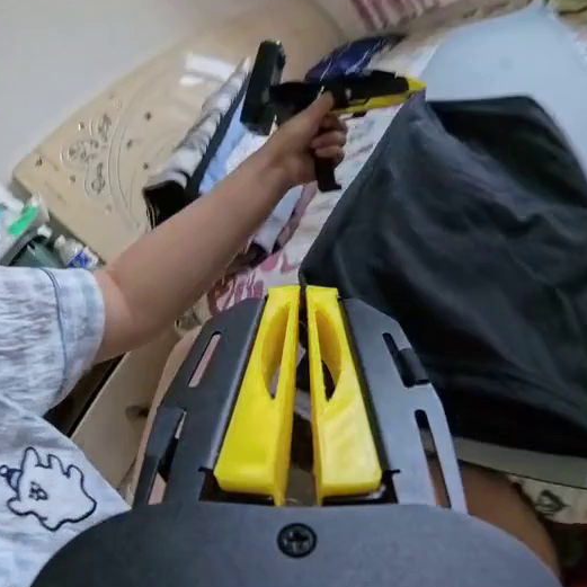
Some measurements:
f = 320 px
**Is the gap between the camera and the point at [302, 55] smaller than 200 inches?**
yes

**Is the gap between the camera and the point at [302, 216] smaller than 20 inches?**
no

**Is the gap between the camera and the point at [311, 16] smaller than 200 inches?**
yes

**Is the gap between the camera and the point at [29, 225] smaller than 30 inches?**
no

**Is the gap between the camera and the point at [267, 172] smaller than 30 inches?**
yes

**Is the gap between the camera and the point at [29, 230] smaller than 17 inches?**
no

